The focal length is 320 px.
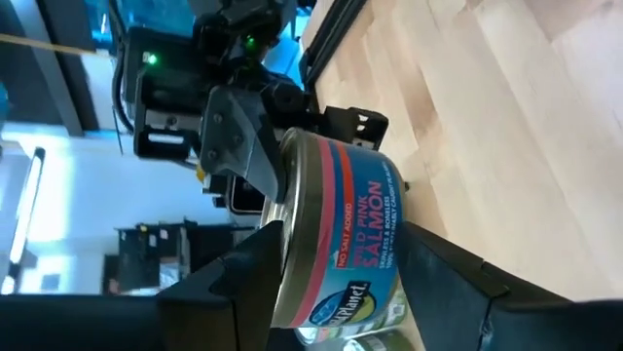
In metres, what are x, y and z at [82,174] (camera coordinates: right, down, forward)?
(-2.106, -0.038, 2.831)

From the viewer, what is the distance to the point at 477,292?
0.199ft

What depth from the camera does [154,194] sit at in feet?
10.177

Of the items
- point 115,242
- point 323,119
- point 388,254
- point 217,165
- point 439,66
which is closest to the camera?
point 388,254

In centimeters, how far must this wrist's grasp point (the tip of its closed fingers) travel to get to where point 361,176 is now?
3.7

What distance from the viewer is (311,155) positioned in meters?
0.137

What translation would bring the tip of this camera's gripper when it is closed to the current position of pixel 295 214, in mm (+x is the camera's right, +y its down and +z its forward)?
(-18, -4, 17)

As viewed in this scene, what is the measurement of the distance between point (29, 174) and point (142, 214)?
99.2cm

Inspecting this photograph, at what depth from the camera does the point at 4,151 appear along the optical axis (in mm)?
2148

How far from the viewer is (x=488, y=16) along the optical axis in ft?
1.158

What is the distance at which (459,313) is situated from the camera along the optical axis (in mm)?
68

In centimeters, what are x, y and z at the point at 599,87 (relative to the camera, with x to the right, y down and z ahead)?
(23.8, -7.6, 26.1)

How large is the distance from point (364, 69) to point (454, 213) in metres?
0.314

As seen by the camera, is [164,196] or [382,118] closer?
[382,118]

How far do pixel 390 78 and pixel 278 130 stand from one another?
1.139ft

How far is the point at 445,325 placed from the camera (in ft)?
0.243

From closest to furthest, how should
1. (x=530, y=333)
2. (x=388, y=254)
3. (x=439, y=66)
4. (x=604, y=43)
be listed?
(x=530, y=333), (x=388, y=254), (x=604, y=43), (x=439, y=66)

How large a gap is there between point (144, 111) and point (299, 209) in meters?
0.118

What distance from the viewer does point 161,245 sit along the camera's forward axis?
9.841ft

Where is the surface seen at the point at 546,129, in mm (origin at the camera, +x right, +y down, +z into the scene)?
(222, -47, 297)

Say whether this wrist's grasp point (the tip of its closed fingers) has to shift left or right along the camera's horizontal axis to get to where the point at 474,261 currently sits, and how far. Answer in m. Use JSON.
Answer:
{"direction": "right", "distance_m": 0.027}

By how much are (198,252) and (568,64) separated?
3.332 metres

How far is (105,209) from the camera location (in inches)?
113.91

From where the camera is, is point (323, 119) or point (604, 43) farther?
point (604, 43)

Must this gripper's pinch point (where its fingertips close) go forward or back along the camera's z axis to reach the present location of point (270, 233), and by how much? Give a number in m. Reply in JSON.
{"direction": "back", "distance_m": 0.019}

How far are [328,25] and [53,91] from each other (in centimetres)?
217.0

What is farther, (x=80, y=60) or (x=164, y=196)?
(x=164, y=196)
